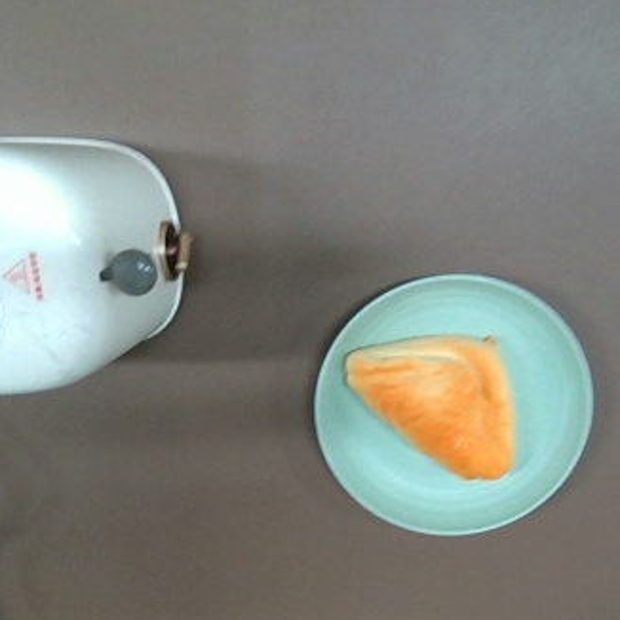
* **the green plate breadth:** 0.203 meters.
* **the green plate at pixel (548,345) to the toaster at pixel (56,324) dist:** 0.324 meters.
